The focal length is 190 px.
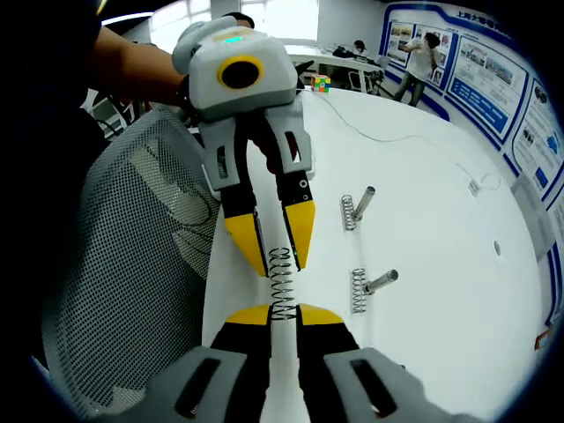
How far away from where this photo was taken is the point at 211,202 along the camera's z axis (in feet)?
0.920

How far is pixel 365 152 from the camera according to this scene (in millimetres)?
337

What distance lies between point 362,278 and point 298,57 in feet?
6.569

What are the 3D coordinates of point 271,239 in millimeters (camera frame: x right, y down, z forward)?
(-17, 27, 229)

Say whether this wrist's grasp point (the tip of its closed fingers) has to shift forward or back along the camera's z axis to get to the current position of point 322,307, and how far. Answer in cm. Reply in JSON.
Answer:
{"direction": "forward", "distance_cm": 5.8}

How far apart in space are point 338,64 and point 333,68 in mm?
480

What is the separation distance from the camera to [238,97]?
107 millimetres

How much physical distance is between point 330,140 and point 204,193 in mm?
262

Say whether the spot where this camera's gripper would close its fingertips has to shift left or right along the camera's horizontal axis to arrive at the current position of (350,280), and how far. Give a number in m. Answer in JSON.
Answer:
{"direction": "right", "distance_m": 0.072}

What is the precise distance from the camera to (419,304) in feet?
0.577

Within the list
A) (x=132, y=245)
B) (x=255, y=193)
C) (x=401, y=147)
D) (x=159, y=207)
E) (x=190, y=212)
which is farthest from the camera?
(x=401, y=147)

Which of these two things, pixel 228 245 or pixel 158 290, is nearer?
pixel 158 290

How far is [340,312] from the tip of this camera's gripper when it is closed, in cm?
8.9

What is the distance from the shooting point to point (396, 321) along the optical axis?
0.551 ft

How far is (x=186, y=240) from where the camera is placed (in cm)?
22.6

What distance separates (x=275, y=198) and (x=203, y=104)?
0.176 m

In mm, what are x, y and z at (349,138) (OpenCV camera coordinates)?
(139, -171, 362)

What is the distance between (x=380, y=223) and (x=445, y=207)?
180 millimetres

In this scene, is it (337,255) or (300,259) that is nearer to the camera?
(300,259)

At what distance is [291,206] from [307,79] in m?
3.773

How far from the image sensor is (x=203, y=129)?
125 millimetres

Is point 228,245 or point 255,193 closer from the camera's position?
point 228,245

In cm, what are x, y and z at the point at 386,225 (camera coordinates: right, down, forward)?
(14.6, 1.1, 24.2)

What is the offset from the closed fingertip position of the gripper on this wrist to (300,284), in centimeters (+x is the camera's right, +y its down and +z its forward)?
(1.2, 1.3, 7.3)

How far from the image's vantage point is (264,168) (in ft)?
0.984

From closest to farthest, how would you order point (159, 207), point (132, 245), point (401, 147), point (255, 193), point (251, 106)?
point (251, 106) → point (132, 245) → point (159, 207) → point (255, 193) → point (401, 147)

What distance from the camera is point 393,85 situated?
2549mm
